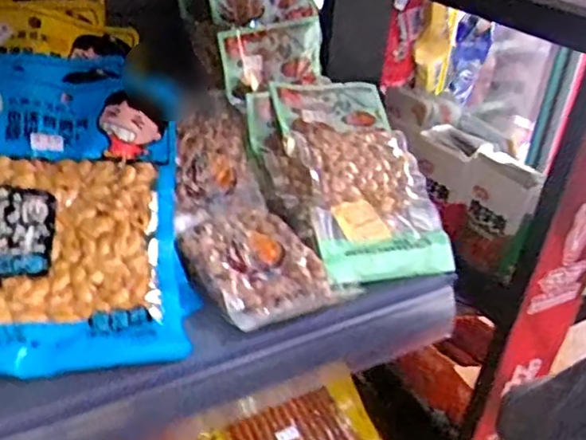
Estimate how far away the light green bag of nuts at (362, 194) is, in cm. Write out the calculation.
Edge pixels: (329, 83), (395, 278)
Actual size ≈ 16.4 cm
Size in the image = sqrt((395 - 329)^2 + (278 - 83)^2) = 206 px
Focal length ≈ 610 px
Distance = focal length * actual size / size in the image = 610 * 16.4 / 206 = 48.6 cm
